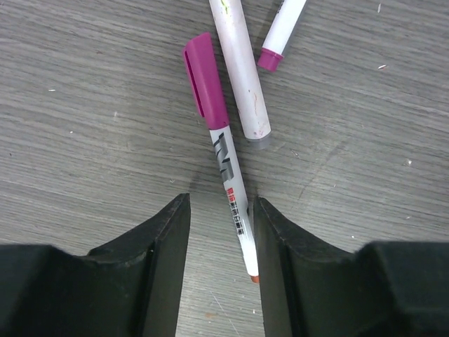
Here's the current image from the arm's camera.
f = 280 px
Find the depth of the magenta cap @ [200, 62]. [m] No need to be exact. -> 0.12 metres
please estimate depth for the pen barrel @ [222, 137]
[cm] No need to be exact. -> 13 centimetres
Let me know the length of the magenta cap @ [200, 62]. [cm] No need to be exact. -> 4 centimetres
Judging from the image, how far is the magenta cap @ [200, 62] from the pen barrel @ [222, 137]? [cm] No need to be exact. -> 4 centimetres
